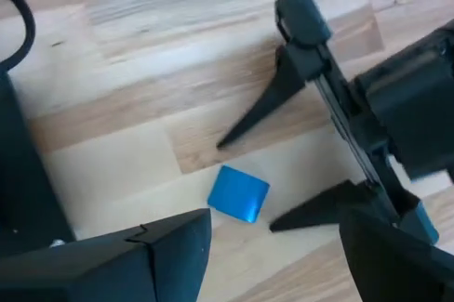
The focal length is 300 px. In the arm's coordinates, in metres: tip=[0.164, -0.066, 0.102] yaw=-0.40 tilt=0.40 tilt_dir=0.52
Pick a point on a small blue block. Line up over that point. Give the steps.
Small blue block: pixel (238, 193)
Spot straight below the gripper: (226, 193)
Error right in the picture ~ 0.008 m
Error up in the picture ~ 0.000 m
Picture right, in the arm's axes = (cos(yaw), sin(yaw)) = (cos(-0.40), sin(-0.40)) = (0.921, -0.389)
Picture up, in the arm's axes = (-sin(yaw), cos(yaw)) = (0.389, 0.921)
Move = error right * picture right + error up * picture up = 0.008 * (0.921, -0.389) + 0.000 * (0.389, 0.921) = (0.007, -0.003) m
Target = tip + move = (0.164, -0.066) + (0.007, -0.003) = (0.171, -0.069) m
Distance to move = sqrt(0.007**2 + (-0.003)**2) = 0.008 m
Lined up before the move (within 0.02 m)? 0.008 < 0.02, so yes
